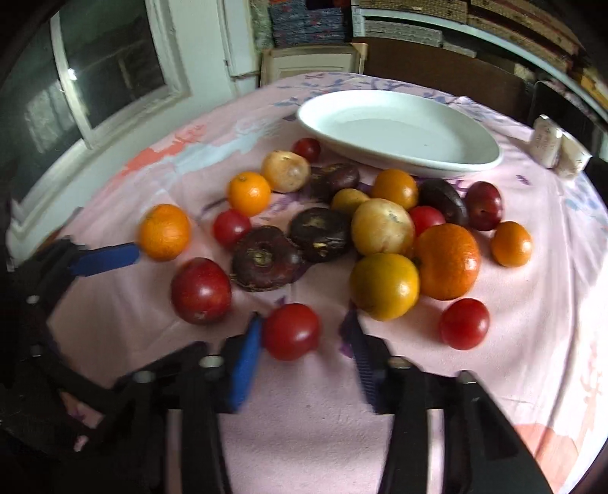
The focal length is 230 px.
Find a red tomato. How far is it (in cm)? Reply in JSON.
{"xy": [292, 330], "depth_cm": 10.7}
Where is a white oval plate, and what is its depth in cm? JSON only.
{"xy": [383, 129], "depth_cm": 25.8}
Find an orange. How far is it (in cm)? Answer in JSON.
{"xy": [163, 235], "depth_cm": 14.6}
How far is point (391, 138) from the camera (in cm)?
24.1
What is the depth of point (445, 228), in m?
0.111
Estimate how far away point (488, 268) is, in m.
0.135
